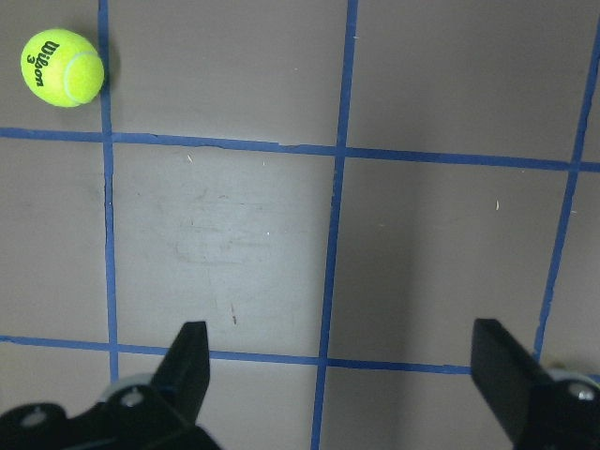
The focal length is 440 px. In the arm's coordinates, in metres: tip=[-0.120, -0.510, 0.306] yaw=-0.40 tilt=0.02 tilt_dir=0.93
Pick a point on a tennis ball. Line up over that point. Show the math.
Tennis ball: at (61, 65)
Going straight down, the gripper lands at: (324, 205)
Offset right in the picture ≈ -0.224 m
Offset up in the picture ≈ 0.133 m
Picture right, in the arm's axes = (cos(yaw), sin(yaw)) = (cos(-0.40), sin(-0.40)) = (0.921, -0.389)
Picture up, in the arm's axes = (-sin(yaw), cos(yaw)) = (0.389, 0.921)
Move = offset right × picture right + offset up × picture up = -0.224 × (0.921, -0.389) + 0.133 × (0.389, 0.921) = (-0.155, 0.210) m
Goal = tip + move = (-0.120, -0.510) + (-0.155, 0.210) = (-0.275, -0.300) m
Length of the move = √((-0.155)² + 0.210²) = 0.261 m
Lined up to begin with (within 0.02 m)? 0.261 ≥ 0.02, so no
